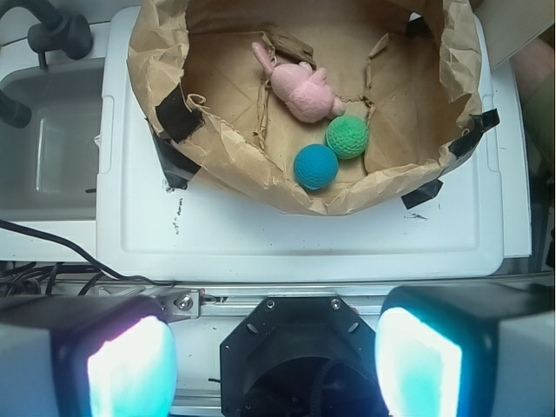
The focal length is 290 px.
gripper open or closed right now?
The gripper is open.
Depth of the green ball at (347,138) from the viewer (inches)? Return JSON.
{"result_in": 9.9}
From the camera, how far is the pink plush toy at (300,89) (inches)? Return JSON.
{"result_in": 10.0}
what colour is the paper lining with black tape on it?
brown
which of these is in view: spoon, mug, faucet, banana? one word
faucet
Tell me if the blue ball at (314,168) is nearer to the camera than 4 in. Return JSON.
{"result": false}
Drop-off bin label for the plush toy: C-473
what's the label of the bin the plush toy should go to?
C-473
